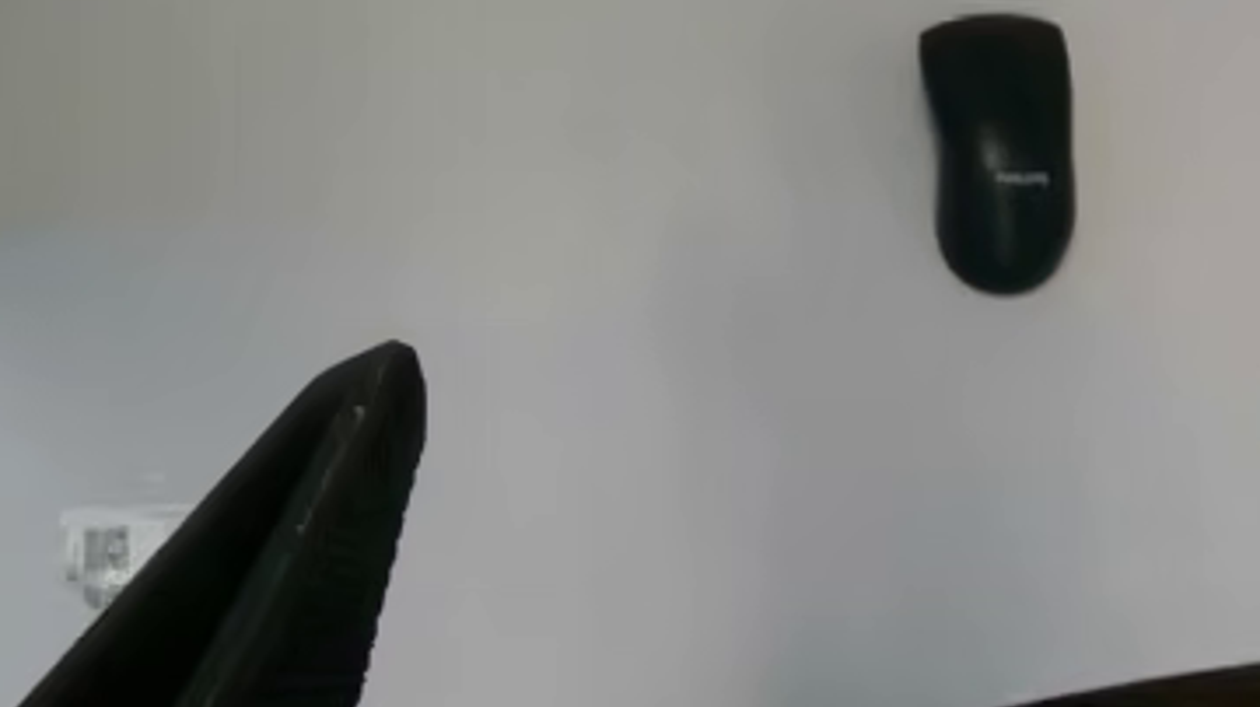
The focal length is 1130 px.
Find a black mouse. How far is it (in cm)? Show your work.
Pixel: (995, 57)
Opposite edges: (993, 15), (1003, 291)
Apparent size = √((1003 − 993)² + (291 − 15)²) = 276 px
True size ≈ 10.9 cm
Depth = focal length × true size ÷ apparent size = 1130 × 10.9 ÷ 276 = 44.6 cm
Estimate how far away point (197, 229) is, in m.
0.44
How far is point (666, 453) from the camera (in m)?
0.44
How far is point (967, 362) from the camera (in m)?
0.45
